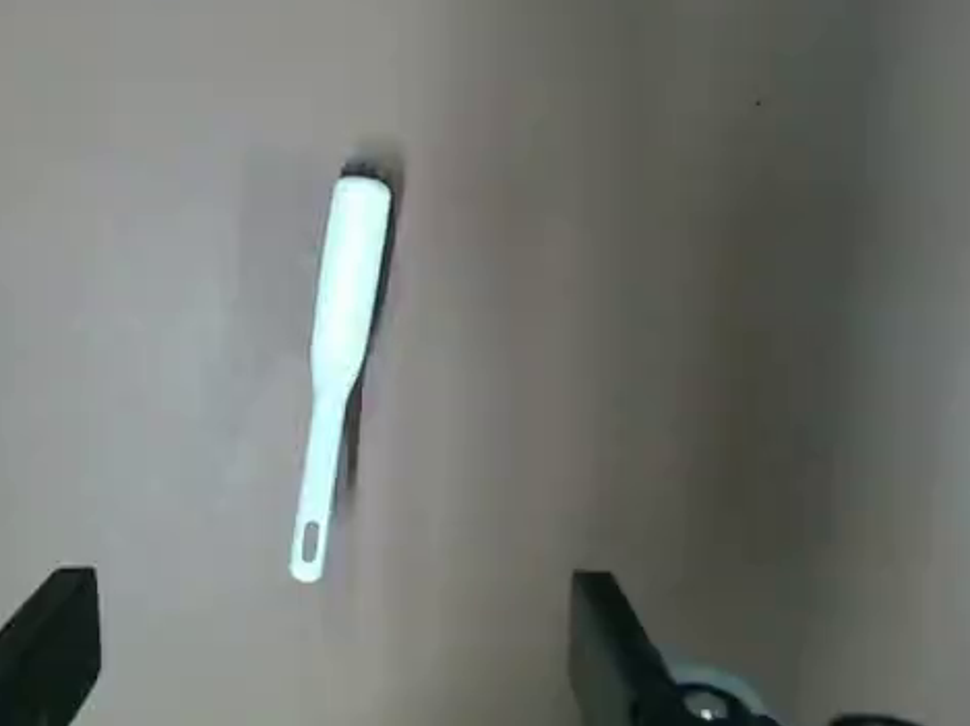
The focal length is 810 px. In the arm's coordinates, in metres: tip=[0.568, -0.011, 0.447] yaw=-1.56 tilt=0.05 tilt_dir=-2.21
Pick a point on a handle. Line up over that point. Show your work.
Handle: at (329, 406)
Where the gripper would land: (355, 306)
Offset right in the picture ≈ -0.020 m
Offset up in the picture ≈ -0.070 m
Picture right, in the arm's axes = (cos(yaw), sin(yaw)) = (cos(-1.56), sin(-1.56)) = (0.011, -1.000)
Picture up, in the arm's axes = (-sin(yaw), cos(yaw)) = (1.000, 0.011)
Move = offset right × picture right + offset up × picture up = -0.020 × (0.011, -1.000) + (-0.070) × (1.000, 0.011) = (-0.070, 0.019) m
Goal = tip + move = (0.568, -0.011) + (-0.070, 0.019) = (0.498, 0.008) m
Length of the move = √((-0.070)² + 0.019²) = 0.073 m
Lined up to begin with (within 0.02 m)? 0.073 ≥ 0.02, so no
